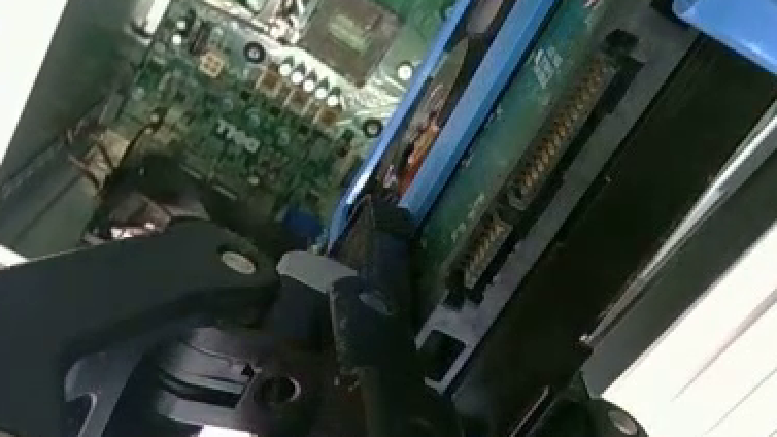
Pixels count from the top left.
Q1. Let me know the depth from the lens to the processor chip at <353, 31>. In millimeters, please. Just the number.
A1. 425

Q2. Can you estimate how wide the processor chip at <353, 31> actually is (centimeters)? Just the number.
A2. 4.0

